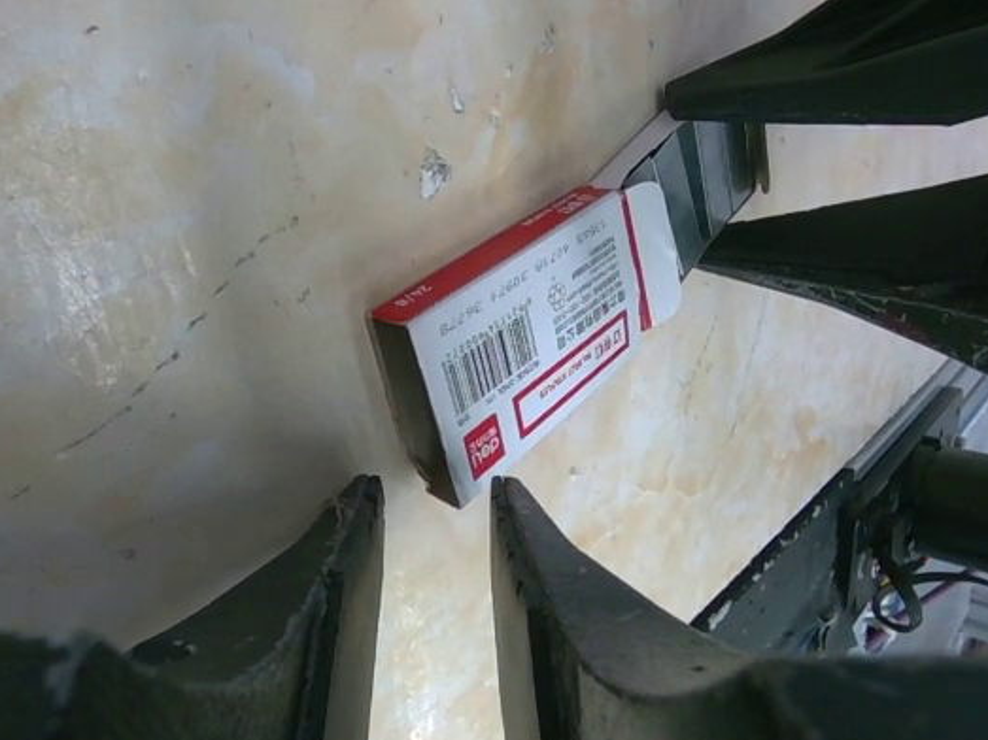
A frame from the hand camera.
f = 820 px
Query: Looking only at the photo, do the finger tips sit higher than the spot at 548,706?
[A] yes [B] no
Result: A
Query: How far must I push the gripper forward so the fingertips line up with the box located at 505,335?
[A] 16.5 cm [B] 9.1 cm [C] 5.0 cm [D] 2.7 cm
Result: D
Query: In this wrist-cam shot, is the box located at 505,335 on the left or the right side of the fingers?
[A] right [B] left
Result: A
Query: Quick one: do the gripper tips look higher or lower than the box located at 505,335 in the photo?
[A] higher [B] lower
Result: B
